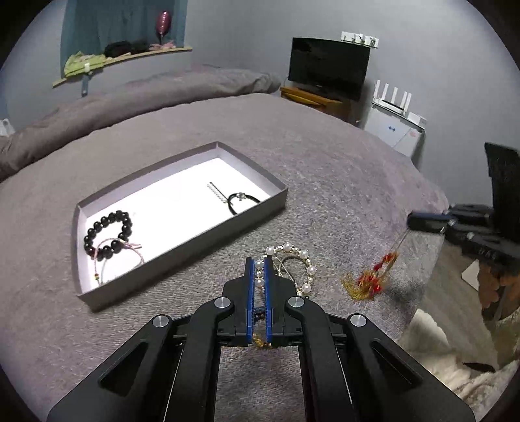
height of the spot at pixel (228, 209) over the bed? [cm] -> Approx. 0.0 cm.
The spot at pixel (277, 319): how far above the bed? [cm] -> Approx. 11.0 cm.
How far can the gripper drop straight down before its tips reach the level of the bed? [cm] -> Approx. 7.4 cm.
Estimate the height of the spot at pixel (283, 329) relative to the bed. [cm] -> Approx. 11.2 cm.
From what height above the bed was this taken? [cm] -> Approx. 19.0 cm.
